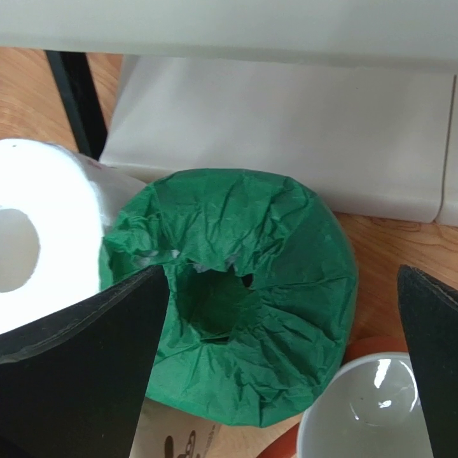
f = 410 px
Question: In this gripper-camera view, which is farther from the fingertips: the white roll located at (52, 181) or the mug? Format: JSON
Answer: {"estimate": "mug"}

Question: Which direction in the image, down or up, should the green roll located at (292, 238) be moved toward the mug? Format: JSON
Answer: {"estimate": "down"}

Question: Tell me whether the mug is left or right of the green roll located at (292, 238) in the image. Format: JSON
Answer: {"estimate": "right"}

Question: Determine whether a 4 cm forward translation of the gripper moves the fingertips beyond the point level with the green roll located at (292, 238). Format: JSON
Answer: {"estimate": true}

